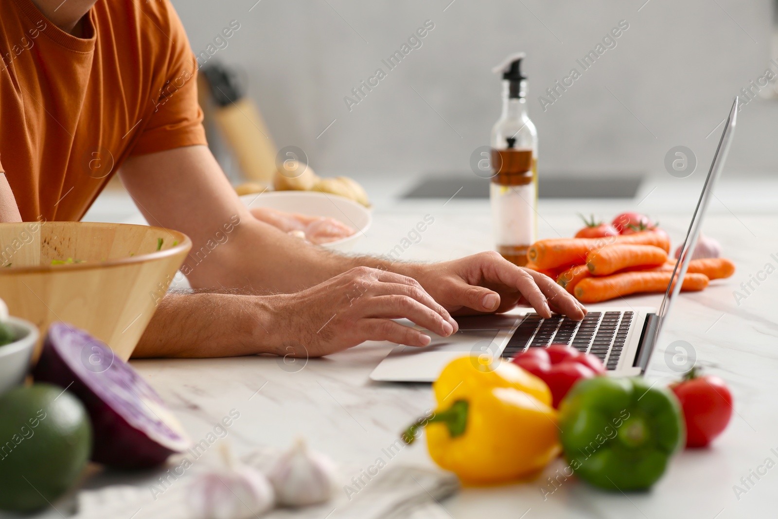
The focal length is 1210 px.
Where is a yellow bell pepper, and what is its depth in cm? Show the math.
Pixel: (490, 421)
Edge pixels: (417, 421), (557, 437)
Apparent size = sqrt((557 - 417)^2 + (437 - 421)^2) = 141 px
Real size ≈ 10.3 cm
Distance = focal length * real size / apparent size = 1210 * 10.3 / 141 = 88.4 cm
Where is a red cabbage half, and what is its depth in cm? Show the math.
Pixel: (111, 401)
Edge pixels: (48, 331), (165, 458)
Apparent size = sqrt((165 - 48)^2 + (458 - 331)^2) = 173 px
Real size ≈ 12.8 cm
Distance = focal length * real size / apparent size = 1210 * 12.8 / 173 = 89.5 cm
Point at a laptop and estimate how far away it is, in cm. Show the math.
Pixel: (535, 331)
Edge pixels: (370, 377), (691, 256)
Apparent size = sqrt((691 - 370)^2 + (377 - 256)^2) = 343 px
Real size ≈ 32.6 cm
Distance = focal length * real size / apparent size = 1210 * 32.6 / 343 = 115.0 cm
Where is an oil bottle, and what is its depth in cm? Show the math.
Pixel: (514, 167)
Edge pixels: (514, 54), (516, 264)
Apparent size = sqrt((516 - 514)^2 + (264 - 54)^2) = 210 px
Real size ≈ 25.1 cm
Distance = focal length * real size / apparent size = 1210 * 25.1 / 210 = 144.6 cm
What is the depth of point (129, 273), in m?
0.95
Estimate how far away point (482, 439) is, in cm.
87.4
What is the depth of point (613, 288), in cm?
133.0
